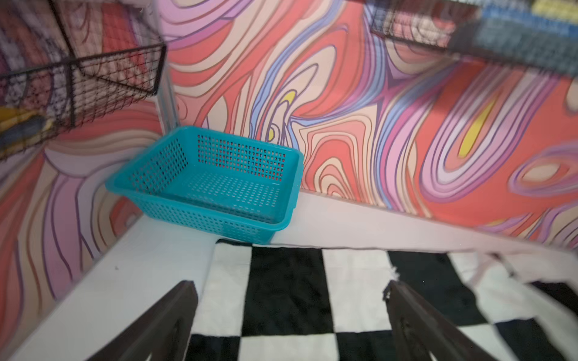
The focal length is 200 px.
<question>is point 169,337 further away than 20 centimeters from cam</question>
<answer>Nope.</answer>
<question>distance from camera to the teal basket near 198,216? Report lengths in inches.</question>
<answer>Roughly 15.1 inches from the viewpoint.</answer>
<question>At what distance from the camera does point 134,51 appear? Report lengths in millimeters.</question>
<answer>Approximately 346 millimeters.</answer>
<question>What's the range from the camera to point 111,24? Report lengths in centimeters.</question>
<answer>35.1 centimeters.</answer>
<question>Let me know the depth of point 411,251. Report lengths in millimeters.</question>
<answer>Roughly 476 millimeters from the viewpoint.</answer>
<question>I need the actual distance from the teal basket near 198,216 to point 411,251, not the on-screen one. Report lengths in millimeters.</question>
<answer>Straight line: 471 millimeters.</answer>
